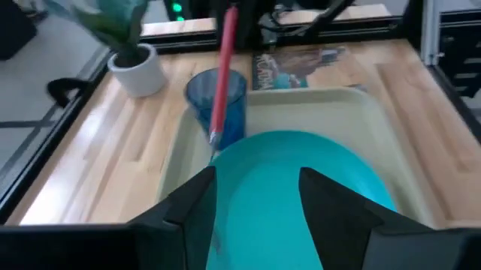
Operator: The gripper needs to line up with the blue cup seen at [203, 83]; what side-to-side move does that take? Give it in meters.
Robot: Left 0.07 meters
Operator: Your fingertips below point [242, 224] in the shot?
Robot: No
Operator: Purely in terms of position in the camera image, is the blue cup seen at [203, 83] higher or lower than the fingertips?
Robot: Higher
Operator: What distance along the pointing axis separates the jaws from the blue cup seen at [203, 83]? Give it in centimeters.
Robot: About 28 centimeters
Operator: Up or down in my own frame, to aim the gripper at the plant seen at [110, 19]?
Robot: Up
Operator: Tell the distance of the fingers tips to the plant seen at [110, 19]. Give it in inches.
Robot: About 18 inches
